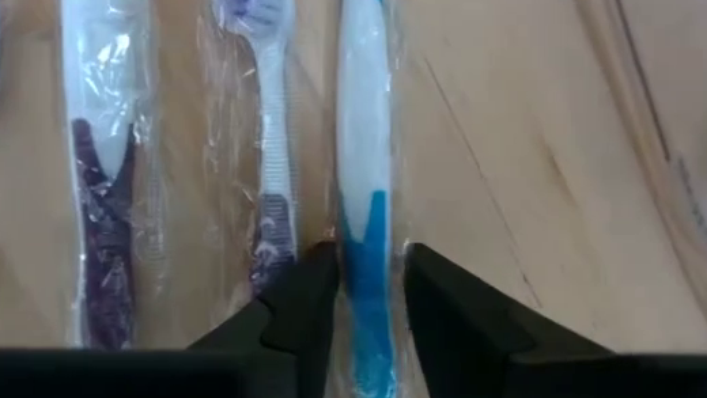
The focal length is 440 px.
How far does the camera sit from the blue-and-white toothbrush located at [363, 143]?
Its depth is about 0.096 meters.

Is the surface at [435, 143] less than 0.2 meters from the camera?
yep

